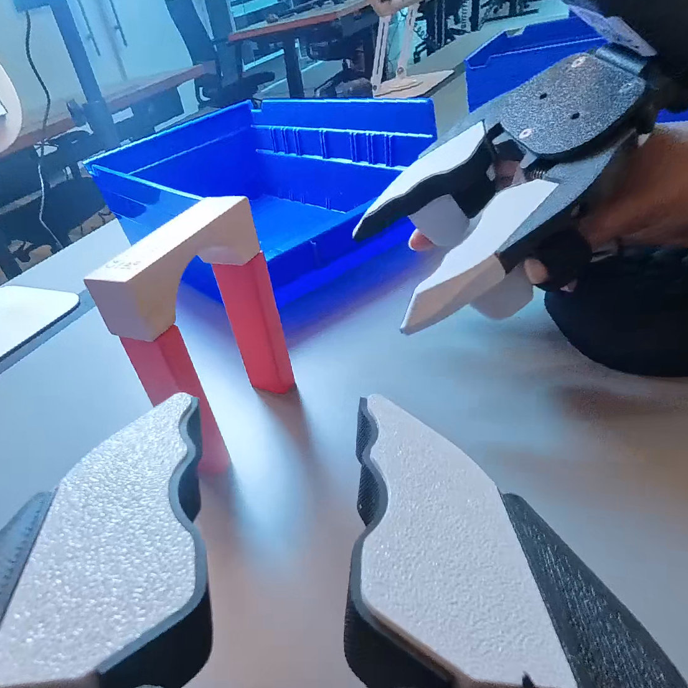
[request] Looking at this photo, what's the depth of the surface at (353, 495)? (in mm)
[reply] 246 mm
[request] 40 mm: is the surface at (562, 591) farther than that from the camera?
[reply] yes
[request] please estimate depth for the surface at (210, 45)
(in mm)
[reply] 3790 mm
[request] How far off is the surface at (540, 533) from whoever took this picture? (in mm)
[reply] 85 mm
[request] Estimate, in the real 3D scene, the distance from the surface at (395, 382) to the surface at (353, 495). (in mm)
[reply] 93 mm
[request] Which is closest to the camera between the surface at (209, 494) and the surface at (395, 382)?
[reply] the surface at (209, 494)
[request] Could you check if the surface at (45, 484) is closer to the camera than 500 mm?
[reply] yes
